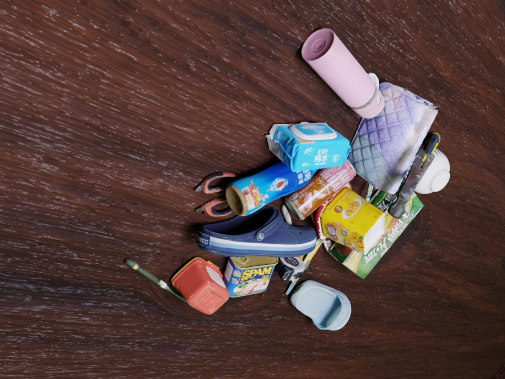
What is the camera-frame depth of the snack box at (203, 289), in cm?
93.0
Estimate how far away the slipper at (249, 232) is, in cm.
92.3
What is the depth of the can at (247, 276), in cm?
99.9
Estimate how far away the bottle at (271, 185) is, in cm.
89.3
